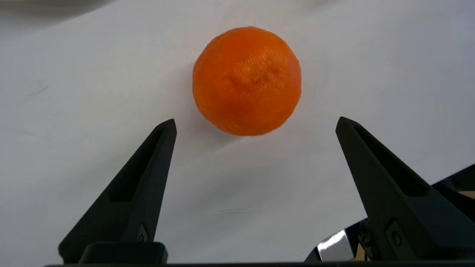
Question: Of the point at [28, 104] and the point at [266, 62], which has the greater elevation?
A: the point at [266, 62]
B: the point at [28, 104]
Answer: A: the point at [266, 62]

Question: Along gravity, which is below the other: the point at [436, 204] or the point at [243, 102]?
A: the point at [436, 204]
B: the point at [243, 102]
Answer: B: the point at [243, 102]

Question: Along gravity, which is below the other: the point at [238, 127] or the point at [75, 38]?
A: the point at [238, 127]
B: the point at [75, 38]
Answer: B: the point at [75, 38]

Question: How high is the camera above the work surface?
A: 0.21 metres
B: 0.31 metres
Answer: A: 0.21 metres

